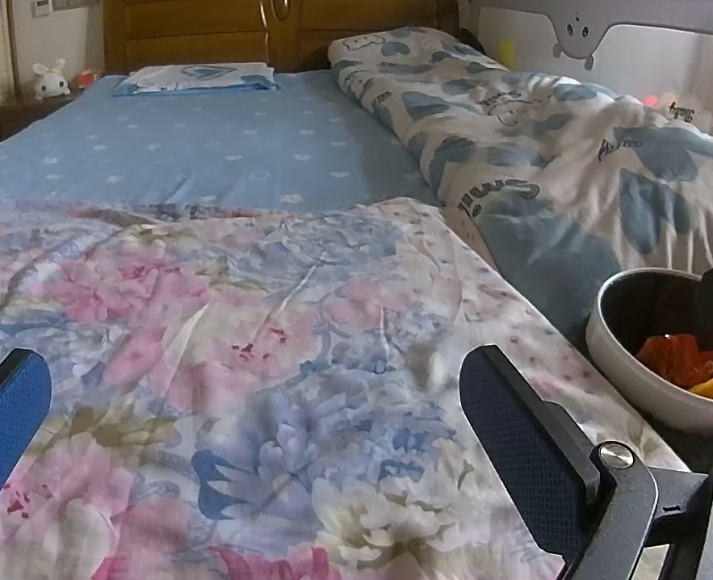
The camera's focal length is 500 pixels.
What is the depth value of the grey bed rail @ <646, 56>? Report lengths in centimeters. Return JSON.
Answer:
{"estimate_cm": 105.6}
Are the camera and the rolled patterned duvet @ <582, 154> separated by more than 110 centimetres? Return JSON.
Answer:
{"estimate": false}
The wooden headboard @ <274, 17>: more than 500 centimetres from the lens or not? Return JSON.
Answer:
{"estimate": false}
